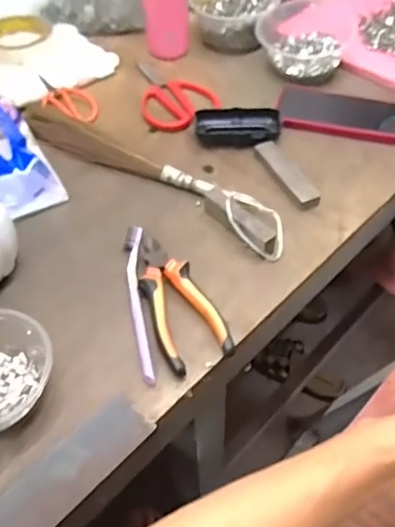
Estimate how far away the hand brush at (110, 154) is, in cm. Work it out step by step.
Edges: (29, 107), (283, 241)
Real span across the view: about 33.5 cm
Span in pixels = sqrt((283 - 29)^2 + (241 - 107)^2) = 287 px
Focal length: about 540 px
Depth = focal length * real span / span in pixels = 540 * 33.5 / 287 = 63.0 cm
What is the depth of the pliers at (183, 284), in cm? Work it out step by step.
Edges: (143, 236), (183, 377)
Real span across the view: about 14.2 cm
Span in pixels = sqrt((183 - 143)^2 + (377 - 236)^2) = 147 px
Depth = focal length * real span / span in pixels = 540 * 14.2 / 147 = 52.2 cm
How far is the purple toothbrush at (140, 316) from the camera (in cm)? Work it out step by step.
Edges: (133, 226), (147, 383)
Real span across the view: about 15.3 cm
Span in pixels = sqrt((147 - 133)^2 + (383 - 226)^2) = 158 px
Depth = focal length * real span / span in pixels = 540 * 15.3 / 158 = 52.3 cm
